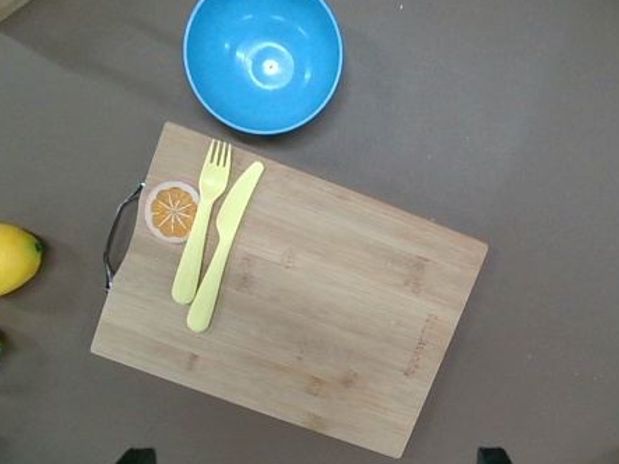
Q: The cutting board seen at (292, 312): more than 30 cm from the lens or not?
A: Yes.
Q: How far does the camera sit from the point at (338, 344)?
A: 53.3 cm.
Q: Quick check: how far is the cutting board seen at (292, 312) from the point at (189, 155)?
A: 17.8 cm.
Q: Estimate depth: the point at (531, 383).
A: 54.2 cm.
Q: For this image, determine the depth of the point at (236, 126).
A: 48.5 cm.
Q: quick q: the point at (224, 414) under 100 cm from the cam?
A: Yes.
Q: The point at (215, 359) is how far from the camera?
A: 54.1 cm.
